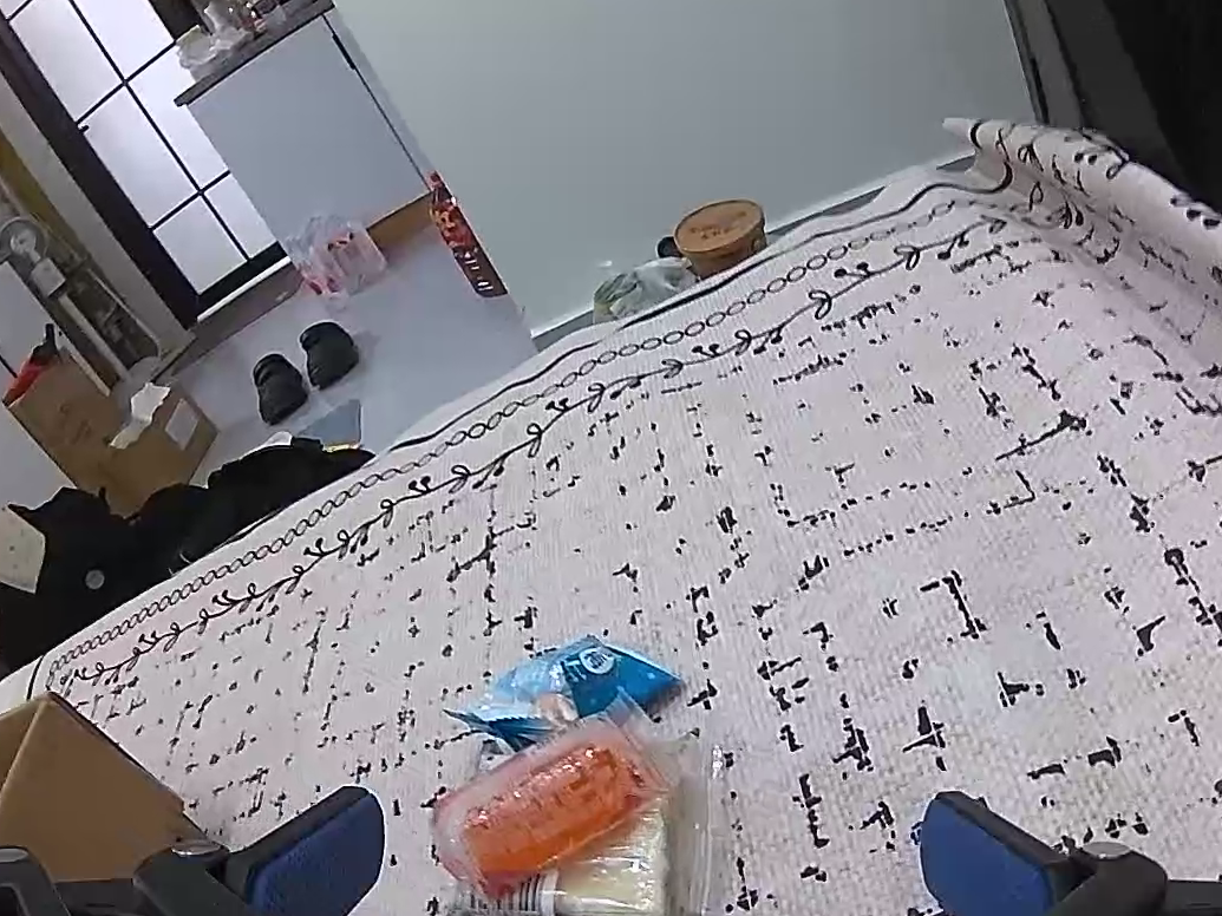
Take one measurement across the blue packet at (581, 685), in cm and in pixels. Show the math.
Real size ≈ 6.4 cm
Endpoints: (457, 717), (660, 665)
Apparent size = √((660 - 457)² + (717 - 665)²) = 210 px
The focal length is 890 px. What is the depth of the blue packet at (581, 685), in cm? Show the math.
Distance = focal length × real size / apparent size = 890 × 6.4 / 210 = 27.1 cm
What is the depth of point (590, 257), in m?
1.375
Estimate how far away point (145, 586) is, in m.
1.378
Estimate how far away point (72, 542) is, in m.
1.315
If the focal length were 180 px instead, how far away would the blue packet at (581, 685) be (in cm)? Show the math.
Distance = focal length × real size / apparent size = 180 × 6.4 / 210 = 5.5 cm
